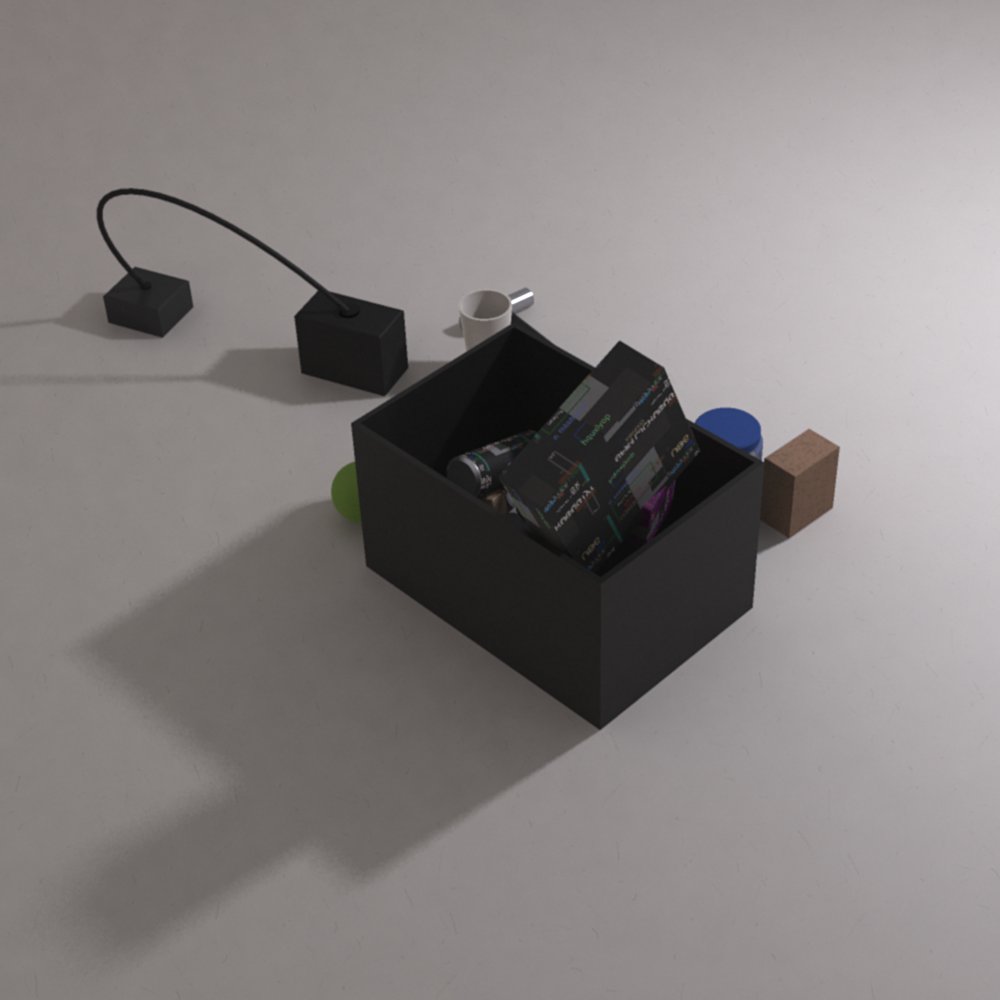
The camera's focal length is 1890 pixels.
- From this vantage point, how far off is the box at pixel (x=799, y=483)?
- Approximately 2.23m
- What's the z-distance of the spot at pixel (x=611, y=327) from the camera?
- Approximately 2.61m
- Could you check which is nearer to the camera, the spot at pixel (x=487, y=353) or the spot at pixel (x=151, y=309)?
- The spot at pixel (x=487, y=353)
- Please report the distance between the lens and the spot at pixel (x=472, y=35).
- Approximately 3.26m
- Can you tell how far the spot at pixel (x=733, y=614) is from the camera?
- Approximately 2.16m
- Depth reading at the spot at pixel (x=491, y=305)?
- Approximately 2.50m
